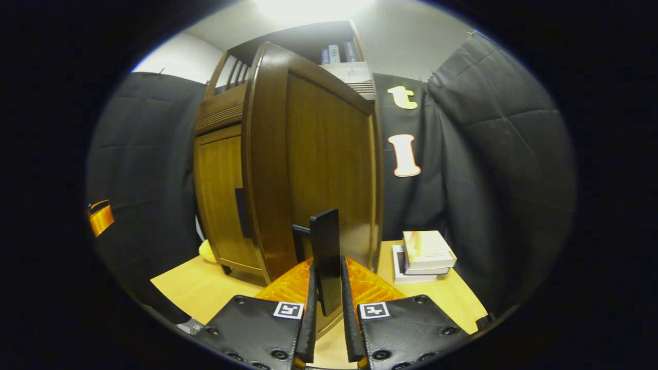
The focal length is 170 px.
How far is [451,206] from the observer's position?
0.816 meters

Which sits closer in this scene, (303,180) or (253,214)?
(253,214)

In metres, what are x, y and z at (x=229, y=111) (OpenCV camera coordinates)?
(-0.280, -0.243, 0.348)

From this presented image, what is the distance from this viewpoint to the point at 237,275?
0.489m

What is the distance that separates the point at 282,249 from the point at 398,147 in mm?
1070

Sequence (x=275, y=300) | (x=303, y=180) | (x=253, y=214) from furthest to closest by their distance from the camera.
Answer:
(x=303, y=180) > (x=253, y=214) > (x=275, y=300)

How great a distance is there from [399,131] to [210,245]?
1256mm

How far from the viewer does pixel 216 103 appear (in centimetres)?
35.3

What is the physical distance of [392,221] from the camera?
1.060 meters

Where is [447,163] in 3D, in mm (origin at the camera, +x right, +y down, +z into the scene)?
(753, -185, 857)

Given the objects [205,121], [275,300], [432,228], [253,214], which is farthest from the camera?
[432,228]

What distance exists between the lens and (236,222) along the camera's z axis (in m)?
0.393

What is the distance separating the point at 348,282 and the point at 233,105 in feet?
1.652

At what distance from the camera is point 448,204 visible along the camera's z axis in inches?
33.60

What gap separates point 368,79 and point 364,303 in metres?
0.431

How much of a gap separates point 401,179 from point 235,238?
3.267 ft

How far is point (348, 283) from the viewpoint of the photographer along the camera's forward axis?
9.1 cm

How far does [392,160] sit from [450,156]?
0.395 m

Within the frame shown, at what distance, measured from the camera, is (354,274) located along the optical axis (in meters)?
0.105

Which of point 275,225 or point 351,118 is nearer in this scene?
point 275,225

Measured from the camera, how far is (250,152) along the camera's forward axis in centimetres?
11.3

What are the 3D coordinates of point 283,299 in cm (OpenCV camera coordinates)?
(-2.7, 7.2, 7.2)

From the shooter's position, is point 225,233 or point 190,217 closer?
point 225,233
